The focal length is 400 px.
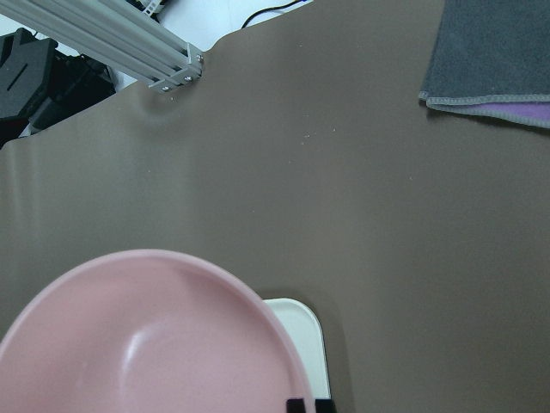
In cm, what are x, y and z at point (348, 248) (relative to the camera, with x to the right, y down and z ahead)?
(6.5, 3.9, 35.7)

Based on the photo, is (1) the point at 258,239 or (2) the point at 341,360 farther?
(1) the point at 258,239

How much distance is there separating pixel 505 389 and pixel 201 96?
1.302 feet

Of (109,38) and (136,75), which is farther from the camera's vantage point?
(136,75)

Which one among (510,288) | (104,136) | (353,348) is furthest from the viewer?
(104,136)

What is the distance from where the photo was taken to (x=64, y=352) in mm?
189

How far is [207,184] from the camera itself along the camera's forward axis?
43.9 centimetres

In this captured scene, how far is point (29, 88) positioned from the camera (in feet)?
1.935

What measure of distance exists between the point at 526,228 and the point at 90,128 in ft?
1.706

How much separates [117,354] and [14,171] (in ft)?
1.822

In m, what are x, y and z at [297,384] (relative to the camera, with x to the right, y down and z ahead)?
(0.010, 0.079, 0.176)

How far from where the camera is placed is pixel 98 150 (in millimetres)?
532

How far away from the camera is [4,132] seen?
0.654 m

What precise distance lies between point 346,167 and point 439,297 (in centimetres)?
13.5

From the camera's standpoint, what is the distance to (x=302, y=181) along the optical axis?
15.13 inches

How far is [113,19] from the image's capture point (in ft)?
1.145

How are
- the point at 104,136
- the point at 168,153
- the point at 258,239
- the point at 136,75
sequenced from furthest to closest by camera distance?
the point at 104,136 > the point at 168,153 > the point at 136,75 > the point at 258,239

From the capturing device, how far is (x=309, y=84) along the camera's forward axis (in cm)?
39.1

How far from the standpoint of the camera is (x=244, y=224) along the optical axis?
1.351 feet

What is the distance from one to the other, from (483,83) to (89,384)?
332mm

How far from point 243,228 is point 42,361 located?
9.63 inches

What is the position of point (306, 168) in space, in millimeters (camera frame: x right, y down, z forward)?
(29, -36, 384)

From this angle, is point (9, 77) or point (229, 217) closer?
point (229, 217)
